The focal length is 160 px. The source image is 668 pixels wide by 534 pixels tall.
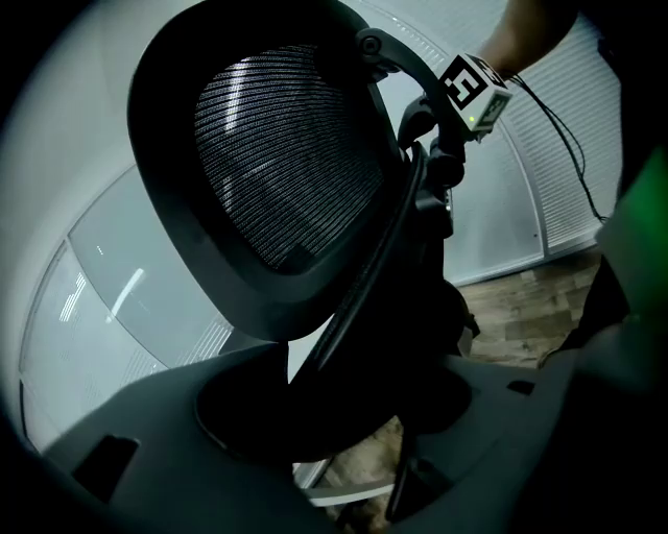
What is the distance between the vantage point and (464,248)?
77.8cm

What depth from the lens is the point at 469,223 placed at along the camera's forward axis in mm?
665

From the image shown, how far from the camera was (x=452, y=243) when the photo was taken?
79.3 centimetres

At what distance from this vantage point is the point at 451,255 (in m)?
0.84

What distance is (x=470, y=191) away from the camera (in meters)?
0.55
